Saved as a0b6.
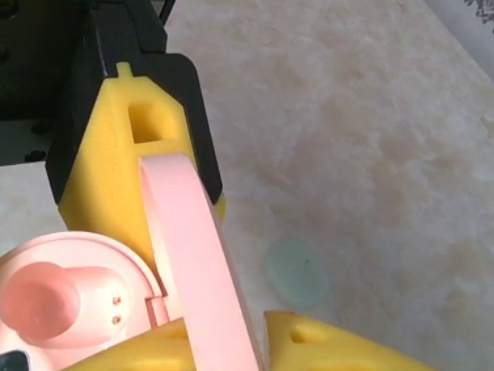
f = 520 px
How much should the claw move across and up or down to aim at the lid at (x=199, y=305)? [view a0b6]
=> 0.7 cm to the left, 2.3 cm up
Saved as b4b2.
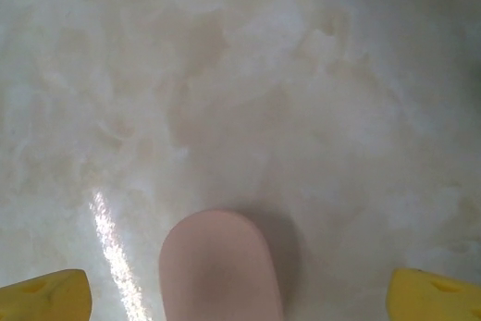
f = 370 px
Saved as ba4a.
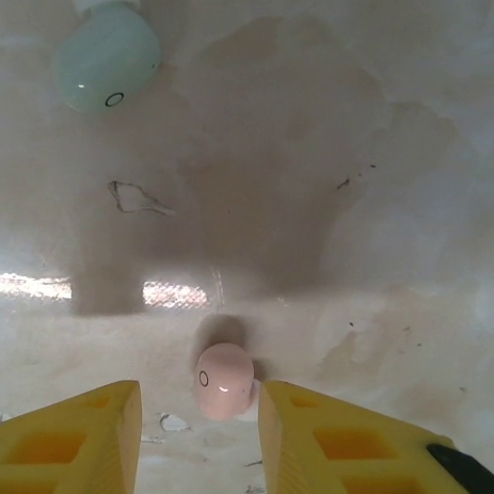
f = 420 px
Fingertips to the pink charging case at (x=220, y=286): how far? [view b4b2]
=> 3.5 cm
